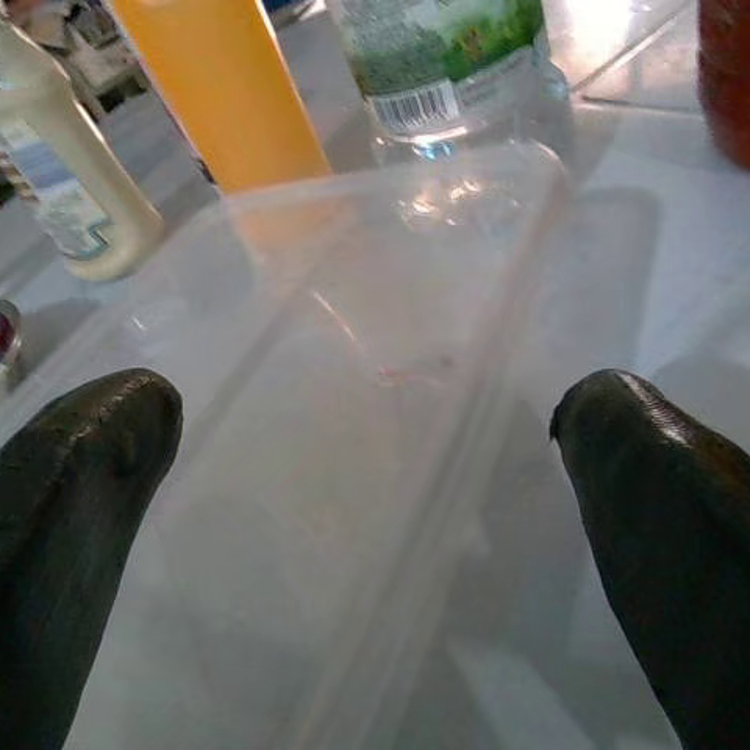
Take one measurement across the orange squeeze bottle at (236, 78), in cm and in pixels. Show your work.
Physical size ≈ 4.6 cm
Endpoints: (169, 110), (283, 57)
Apparent size = √((283 - 169)² + (110 - 57)²) = 126 px
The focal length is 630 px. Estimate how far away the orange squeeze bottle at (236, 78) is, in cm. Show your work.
Distance from the camera = focal length × physical size / apparent size = 630 × 4.6 / 126 = 23.0 cm
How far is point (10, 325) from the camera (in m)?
0.26
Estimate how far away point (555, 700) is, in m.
0.09
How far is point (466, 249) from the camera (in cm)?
18.8
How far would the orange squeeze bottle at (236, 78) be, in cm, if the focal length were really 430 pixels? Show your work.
Distance from the camera = focal length × physical size / apparent size = 430 × 4.6 / 126 = 15.7 cm
